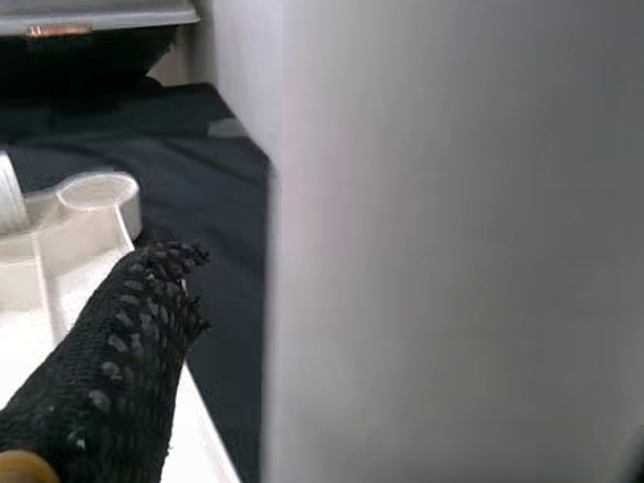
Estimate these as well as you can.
From the camera's viewpoint, is the surface at (89,304) closer in than the surface at (517,265)? (Y/N)
N.

Say which is nearer to the lens: the surface at (136,323) or the surface at (622,81).
The surface at (622,81).

Give me the range from the camera to the surface at (139,298). (in centimeters)
~7.6 cm.

How far does the surface at (133,185) lie from the point of view of this shot? (in centimeters)
~37.8 cm.

Compute the depth of the surface at (132,334) in camera coordinates. (in centimeters)
~7.0 cm.

